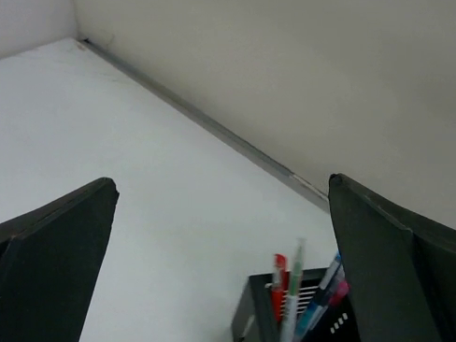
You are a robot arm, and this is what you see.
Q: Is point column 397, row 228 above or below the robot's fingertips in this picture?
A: Below.
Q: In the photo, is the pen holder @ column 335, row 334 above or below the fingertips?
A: Below.
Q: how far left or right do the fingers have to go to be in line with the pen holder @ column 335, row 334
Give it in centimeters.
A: Right 10.0 centimeters.
